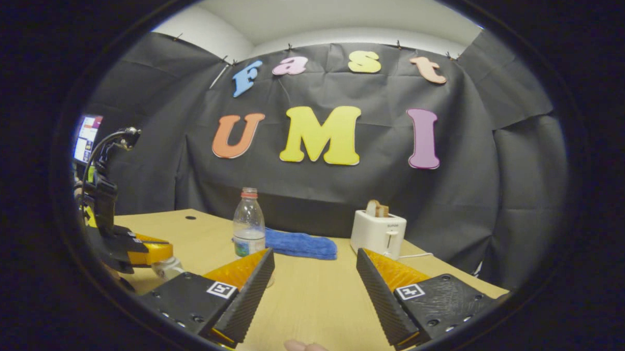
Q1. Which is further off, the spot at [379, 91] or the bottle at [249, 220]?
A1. The spot at [379, 91] is more distant.

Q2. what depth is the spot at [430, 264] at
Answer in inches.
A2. Roughly 13.6 inches.

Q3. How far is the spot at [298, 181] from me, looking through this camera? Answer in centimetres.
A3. 75.1 centimetres, roughly.

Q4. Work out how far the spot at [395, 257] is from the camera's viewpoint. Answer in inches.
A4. Estimated at 15.6 inches.

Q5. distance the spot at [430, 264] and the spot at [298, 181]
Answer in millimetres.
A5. 654 millimetres

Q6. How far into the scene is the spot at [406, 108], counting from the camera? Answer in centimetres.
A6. Roughly 62.0 centimetres from the viewpoint.

